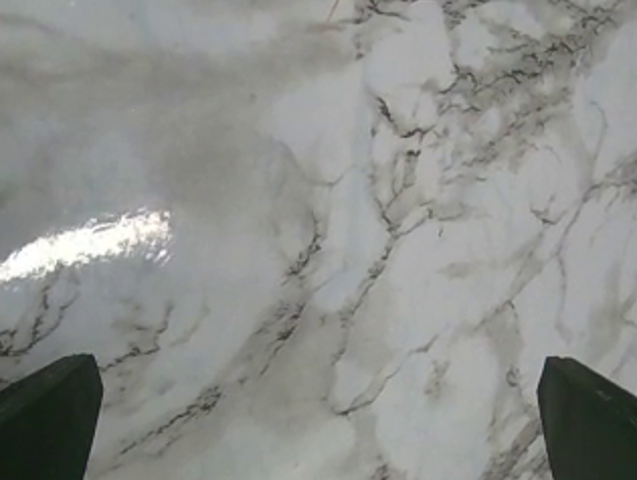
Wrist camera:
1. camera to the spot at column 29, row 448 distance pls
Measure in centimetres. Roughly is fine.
It's about 12 centimetres away.
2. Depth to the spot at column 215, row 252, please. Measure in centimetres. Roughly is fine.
It's 20 centimetres away.
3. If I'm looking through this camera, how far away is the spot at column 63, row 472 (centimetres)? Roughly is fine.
The spot at column 63, row 472 sits about 13 centimetres away.
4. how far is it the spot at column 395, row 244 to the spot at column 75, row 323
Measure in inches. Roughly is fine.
Just about 4 inches.
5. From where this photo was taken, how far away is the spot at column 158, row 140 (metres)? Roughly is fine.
Roughly 0.18 metres from the viewpoint.
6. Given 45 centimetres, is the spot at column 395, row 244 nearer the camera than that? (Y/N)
Y
